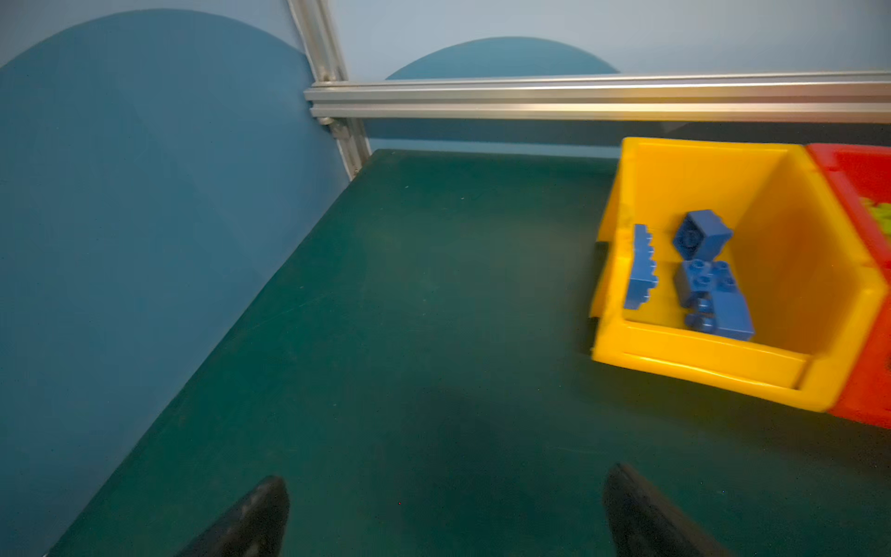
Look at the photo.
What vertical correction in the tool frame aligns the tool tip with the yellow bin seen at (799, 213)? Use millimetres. 44mm up
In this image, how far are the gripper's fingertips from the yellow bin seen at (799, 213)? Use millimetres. Approx. 284mm
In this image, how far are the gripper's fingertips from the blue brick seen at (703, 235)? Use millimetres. Approx. 287mm
